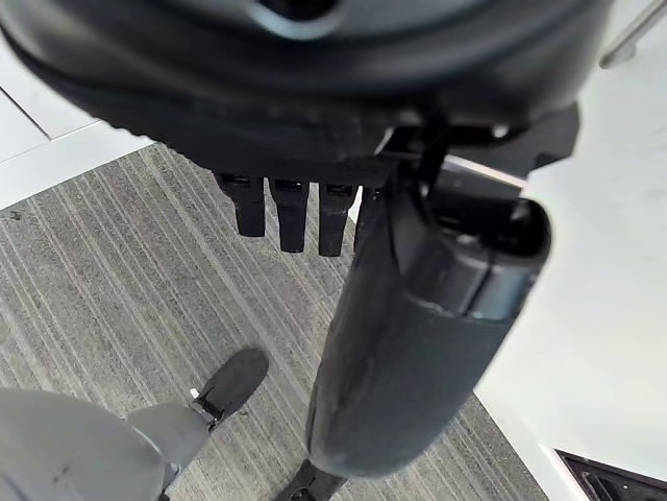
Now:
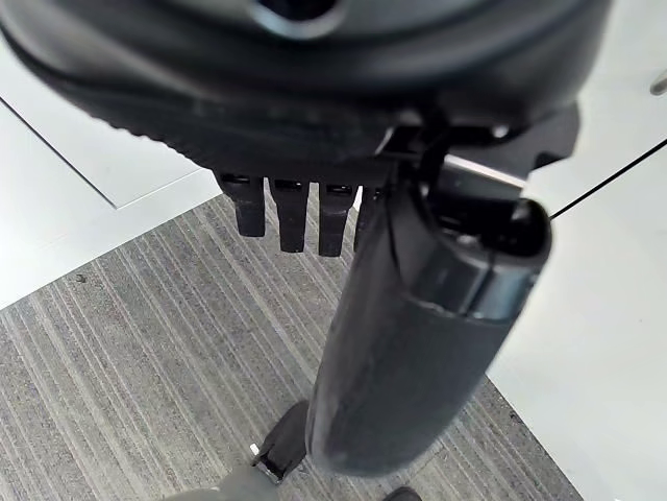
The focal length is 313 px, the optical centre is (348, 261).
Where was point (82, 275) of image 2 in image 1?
[17, 212]
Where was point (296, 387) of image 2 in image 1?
[241, 336]
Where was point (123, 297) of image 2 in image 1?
[59, 237]
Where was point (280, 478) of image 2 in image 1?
[217, 419]
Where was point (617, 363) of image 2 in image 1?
[533, 301]
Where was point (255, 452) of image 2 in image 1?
[195, 396]
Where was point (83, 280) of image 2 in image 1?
[18, 217]
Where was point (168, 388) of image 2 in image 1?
[105, 331]
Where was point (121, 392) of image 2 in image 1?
[55, 333]
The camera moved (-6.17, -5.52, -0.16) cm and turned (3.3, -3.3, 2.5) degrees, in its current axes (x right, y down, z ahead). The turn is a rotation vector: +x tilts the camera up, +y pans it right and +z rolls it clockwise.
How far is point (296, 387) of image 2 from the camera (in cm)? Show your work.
Match in image 1: (241, 336)
Lens distortion: small
Without the rotation = (241, 336) rotated by (-3.3, 3.3, -2.5) degrees = (263, 358)
Shift in x = 263 - 296 = -33 px
Pixels from centre = 263 - 348 = -85 px
Depth = (focal length × move right - pixels from centre × move ahead) / shift = (313 × (-6.17) - (-85) × (-0.16)) / (-33) = (-1931.21 - 13.6) / (-33) = -1944.81 / (-33) = 58.9 cm
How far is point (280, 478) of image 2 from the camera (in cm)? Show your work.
Match in image 1: (217, 419)
Lens distortion: small
Without the rotation = (217, 419) rotated by (-3.3, 3.3, -2.5) degrees = (241, 444)
Shift in x = 241 - 280 = -39 px
Pixels from centre = 241 - 348 = -107 px
Depth = (focal length × move right - pixels from centre × move ahead) / shift = (313 × (-6.17) - (-107) × (-0.16)) / (-39) = (-1931.21 - 17.12) / (-39) = -1948.33 / (-39) = 50.0 cm
